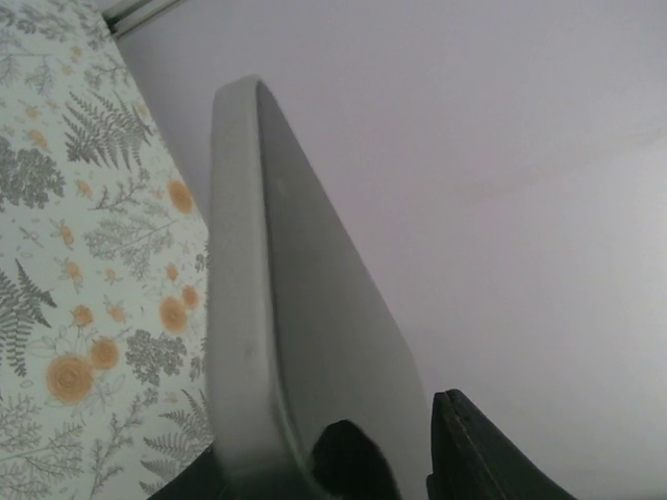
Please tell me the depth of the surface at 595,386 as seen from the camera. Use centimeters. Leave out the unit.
66.3
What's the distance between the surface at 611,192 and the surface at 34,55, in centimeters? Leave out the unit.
69.3
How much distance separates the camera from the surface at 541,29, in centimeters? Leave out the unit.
54.2
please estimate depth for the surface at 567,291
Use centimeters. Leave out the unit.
62.9
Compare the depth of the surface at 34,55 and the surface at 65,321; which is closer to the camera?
surface at 65,321
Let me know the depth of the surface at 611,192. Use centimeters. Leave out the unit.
57.8
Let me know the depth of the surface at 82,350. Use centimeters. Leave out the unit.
40.4
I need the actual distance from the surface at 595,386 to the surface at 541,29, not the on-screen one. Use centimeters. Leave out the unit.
51.6
